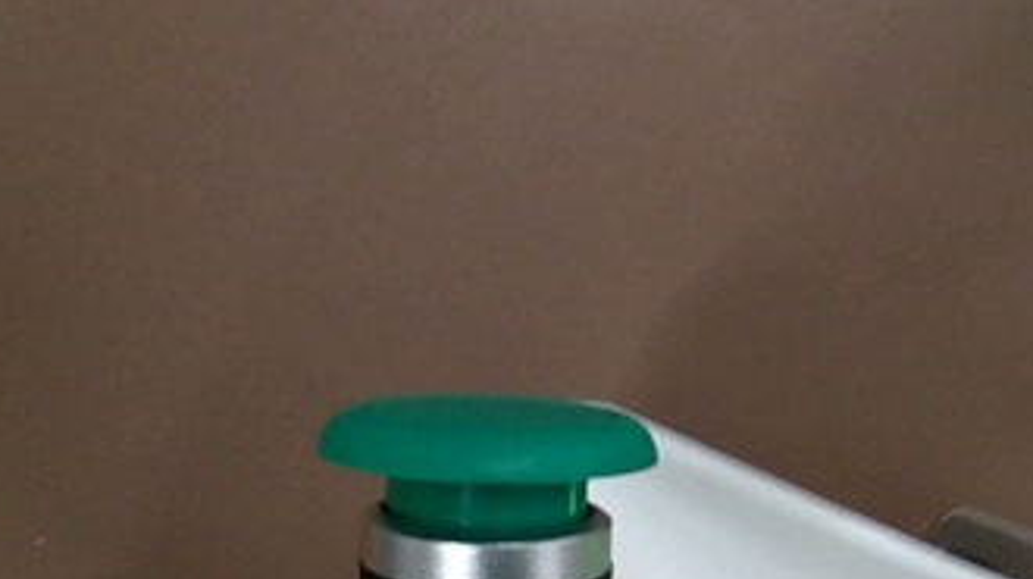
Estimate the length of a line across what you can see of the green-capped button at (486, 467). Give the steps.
True size ≈ 3.3 cm
Edge pixels: (352, 467), (646, 467)
Size in the image = 646 − 352 = 294 px
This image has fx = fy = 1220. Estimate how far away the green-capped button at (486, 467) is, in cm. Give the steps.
Distance = focal length × true size ÷ size in the image = 1220 × 3.3 ÷ 294 = 13.7 cm
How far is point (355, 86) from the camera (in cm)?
37.9
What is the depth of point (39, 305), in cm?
37.8
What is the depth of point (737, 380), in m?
0.401
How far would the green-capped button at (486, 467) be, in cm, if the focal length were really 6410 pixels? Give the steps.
Distance = focal length × true size ÷ size in the image = 6410 × 3.3 ÷ 294 = 71.9 cm
